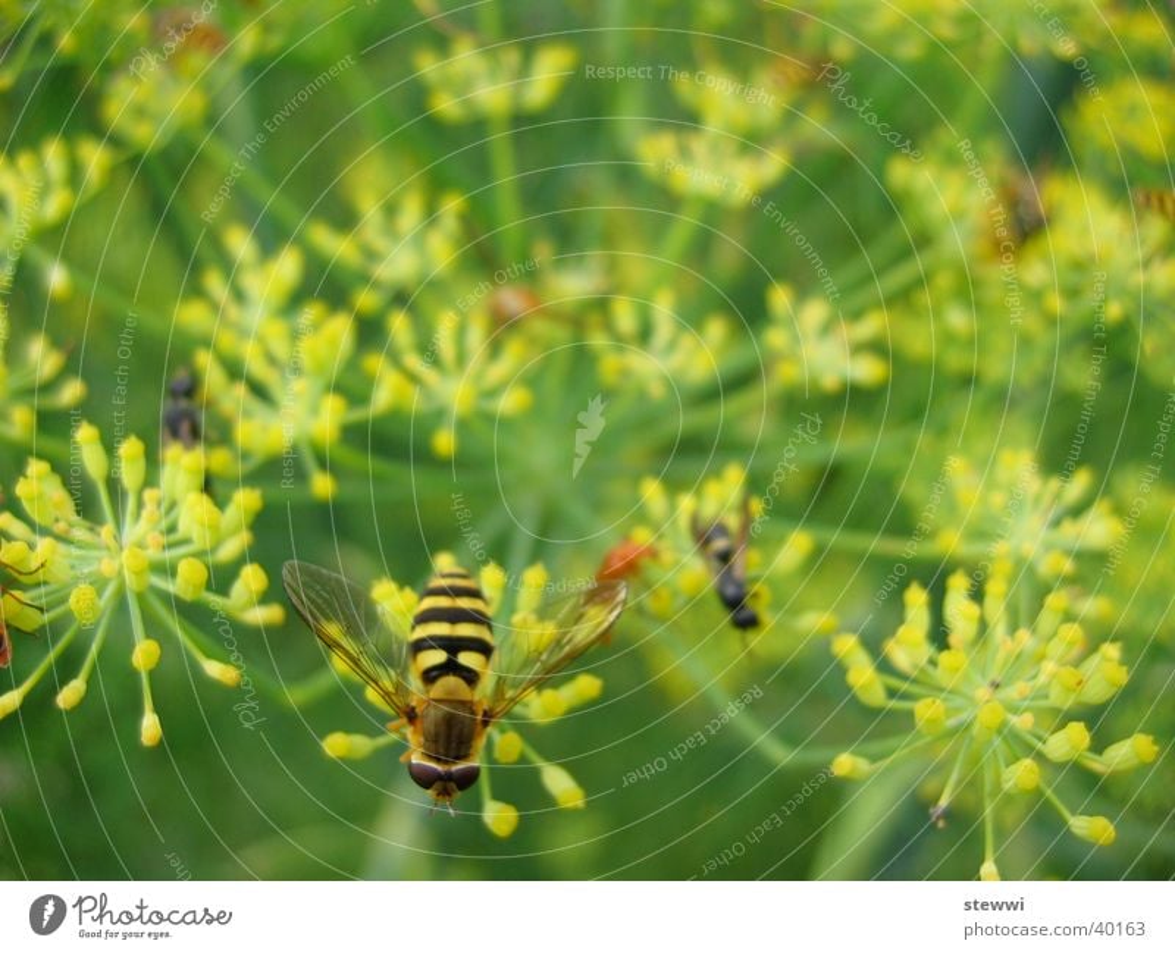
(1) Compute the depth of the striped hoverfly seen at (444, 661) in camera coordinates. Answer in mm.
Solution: ~122 millimetres.
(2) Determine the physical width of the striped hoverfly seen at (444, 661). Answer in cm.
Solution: ~1.7 centimetres.
